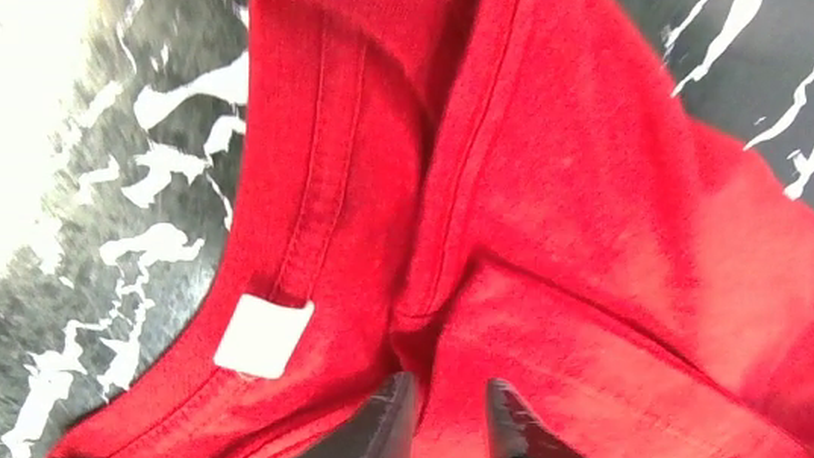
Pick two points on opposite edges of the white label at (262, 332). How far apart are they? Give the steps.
Real span ≈ 2.0 cm
Endpoints: (230, 318), (295, 347)
Span in the image = √((295 − 230)² + (347 − 318)²) = 71 px
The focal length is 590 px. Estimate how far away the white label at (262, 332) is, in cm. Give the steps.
Distance = focal length × real span ÷ span in the image = 590 × 2.0 ÷ 71 = 16.6 cm
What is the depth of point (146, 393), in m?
0.17
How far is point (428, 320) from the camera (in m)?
0.18
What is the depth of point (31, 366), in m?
0.16
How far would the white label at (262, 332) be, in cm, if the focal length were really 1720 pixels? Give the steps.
Distance = focal length × real span ÷ span in the image = 1720 × 2.0 ÷ 71 = 48.5 cm
